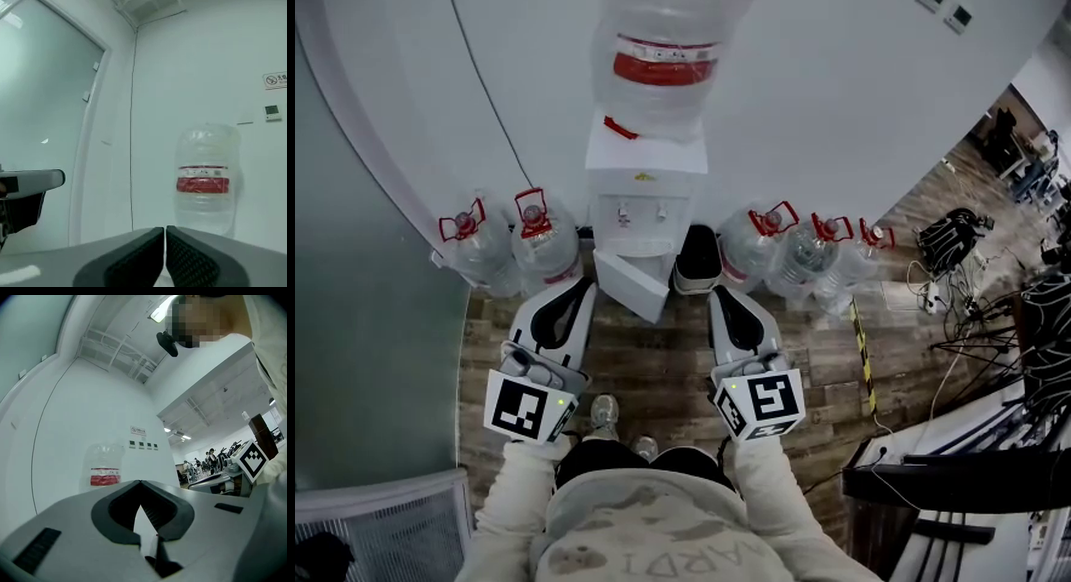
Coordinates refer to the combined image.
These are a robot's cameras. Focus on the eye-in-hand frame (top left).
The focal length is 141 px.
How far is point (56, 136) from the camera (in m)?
0.82
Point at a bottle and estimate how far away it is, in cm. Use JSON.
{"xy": [205, 179], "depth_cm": 50.4}
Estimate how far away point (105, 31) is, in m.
1.15
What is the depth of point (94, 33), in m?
1.03
